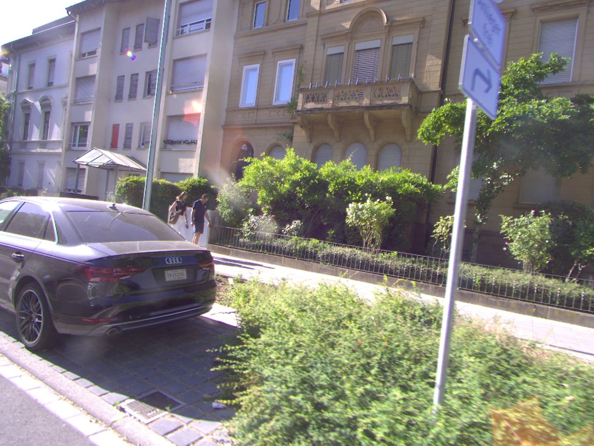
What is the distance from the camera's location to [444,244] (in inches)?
419

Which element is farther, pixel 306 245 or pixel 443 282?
pixel 306 245

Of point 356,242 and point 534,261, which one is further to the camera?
point 356,242

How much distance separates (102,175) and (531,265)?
23319 millimetres

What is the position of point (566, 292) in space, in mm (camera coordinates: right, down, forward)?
(5260, 1303, 6943)

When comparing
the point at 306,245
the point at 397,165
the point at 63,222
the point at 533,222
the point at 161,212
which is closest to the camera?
the point at 63,222

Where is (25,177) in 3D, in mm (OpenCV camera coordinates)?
(-21350, -3425, 29658)

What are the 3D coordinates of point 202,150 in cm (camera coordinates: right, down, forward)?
(-444, -328, 1763)

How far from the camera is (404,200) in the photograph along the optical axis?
36.2ft

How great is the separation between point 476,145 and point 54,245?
3.85 m

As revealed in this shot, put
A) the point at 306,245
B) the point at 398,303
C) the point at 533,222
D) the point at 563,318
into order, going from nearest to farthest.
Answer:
the point at 398,303
the point at 563,318
the point at 533,222
the point at 306,245

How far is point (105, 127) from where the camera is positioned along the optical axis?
23347 mm

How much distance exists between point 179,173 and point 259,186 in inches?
241

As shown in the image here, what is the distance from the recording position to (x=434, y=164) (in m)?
12.6

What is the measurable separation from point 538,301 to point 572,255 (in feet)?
9.70

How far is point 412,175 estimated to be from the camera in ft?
34.1

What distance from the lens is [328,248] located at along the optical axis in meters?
10.2

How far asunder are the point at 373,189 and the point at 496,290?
498 cm

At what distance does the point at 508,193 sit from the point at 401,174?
11.1 feet

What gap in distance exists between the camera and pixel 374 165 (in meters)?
13.4

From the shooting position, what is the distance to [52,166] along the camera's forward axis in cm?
2719

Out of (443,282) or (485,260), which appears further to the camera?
(485,260)

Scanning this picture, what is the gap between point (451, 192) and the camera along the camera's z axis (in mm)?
12313
